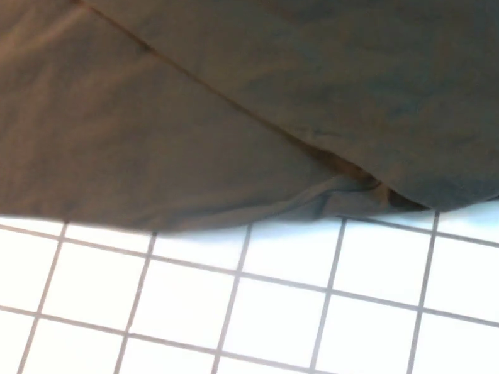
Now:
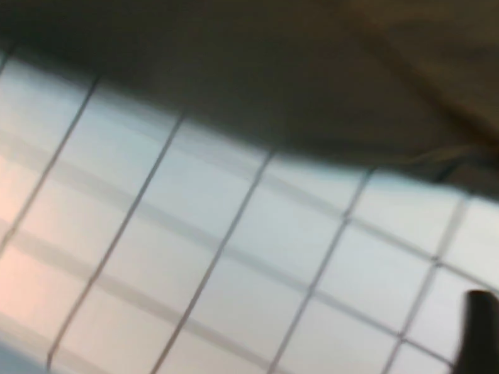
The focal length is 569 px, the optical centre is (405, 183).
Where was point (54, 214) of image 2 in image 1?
out of view
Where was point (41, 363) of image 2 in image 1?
out of view
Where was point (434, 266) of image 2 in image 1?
[327, 296]
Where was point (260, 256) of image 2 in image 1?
[165, 331]
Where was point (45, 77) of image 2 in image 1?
out of view
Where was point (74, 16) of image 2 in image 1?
out of view
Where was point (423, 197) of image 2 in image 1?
[304, 235]
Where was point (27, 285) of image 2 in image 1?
out of view
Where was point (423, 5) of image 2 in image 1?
[265, 71]
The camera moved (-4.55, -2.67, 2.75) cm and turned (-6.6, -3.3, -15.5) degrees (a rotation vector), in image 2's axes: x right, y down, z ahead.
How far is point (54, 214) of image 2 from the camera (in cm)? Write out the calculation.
Same point in image 1: out of view, so can't triangulate
Depth ≈ 27.8 cm
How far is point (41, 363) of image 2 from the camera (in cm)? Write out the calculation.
Same point in image 1: out of view, so can't triangulate
Depth ≈ 26.9 cm
